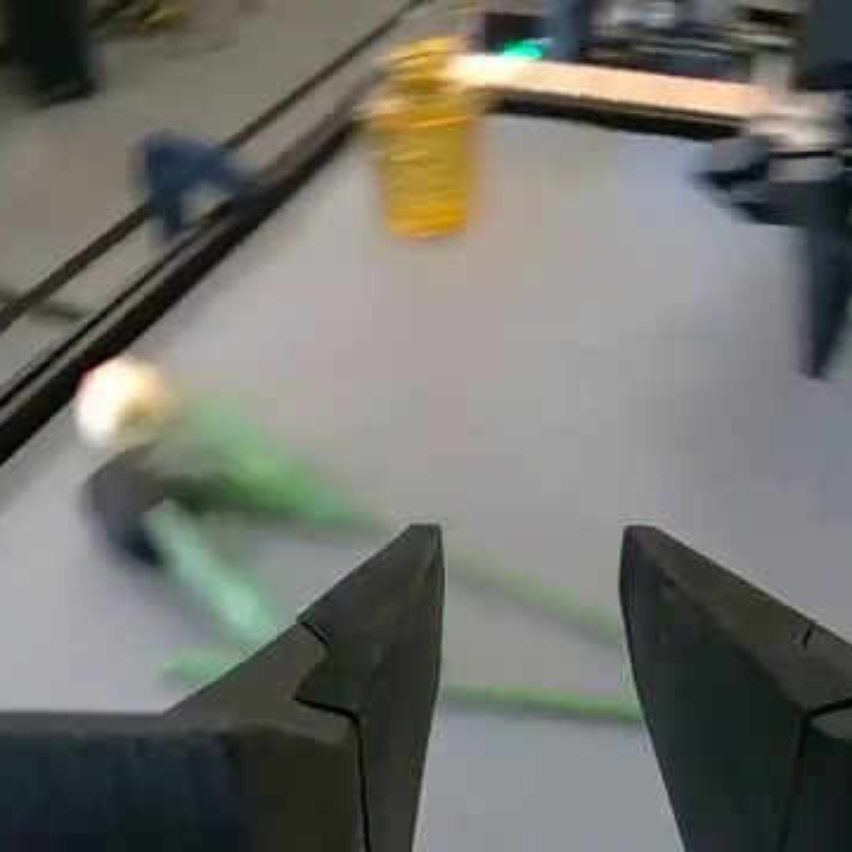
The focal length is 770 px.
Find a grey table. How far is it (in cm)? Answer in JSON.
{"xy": [659, 405], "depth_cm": 35.9}
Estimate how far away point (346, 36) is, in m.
3.251
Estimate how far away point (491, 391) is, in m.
0.369
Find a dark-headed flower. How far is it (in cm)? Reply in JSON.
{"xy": [133, 502], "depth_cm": 28.9}
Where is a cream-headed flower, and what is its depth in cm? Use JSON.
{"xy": [126, 396], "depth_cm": 33.5}
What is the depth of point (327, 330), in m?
0.408
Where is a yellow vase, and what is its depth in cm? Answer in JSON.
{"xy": [427, 138], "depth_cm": 43.2}
